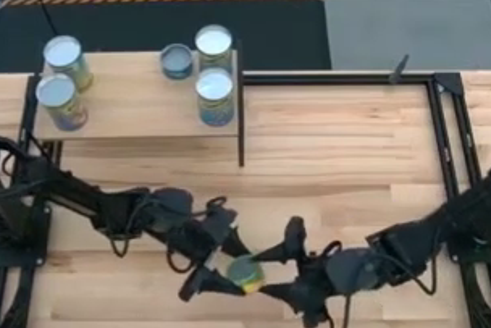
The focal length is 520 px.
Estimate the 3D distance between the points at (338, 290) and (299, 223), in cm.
11.8
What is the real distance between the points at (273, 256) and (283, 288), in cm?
7.3
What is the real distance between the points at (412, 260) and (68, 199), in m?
0.509
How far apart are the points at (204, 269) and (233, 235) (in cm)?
8.6
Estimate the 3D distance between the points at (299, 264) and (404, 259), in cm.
16.0
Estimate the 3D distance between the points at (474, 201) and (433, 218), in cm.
6.3
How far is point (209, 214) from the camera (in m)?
0.864
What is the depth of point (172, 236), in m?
0.859
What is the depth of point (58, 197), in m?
0.743
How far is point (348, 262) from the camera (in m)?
0.715
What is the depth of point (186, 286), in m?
0.806
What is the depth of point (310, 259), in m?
0.818
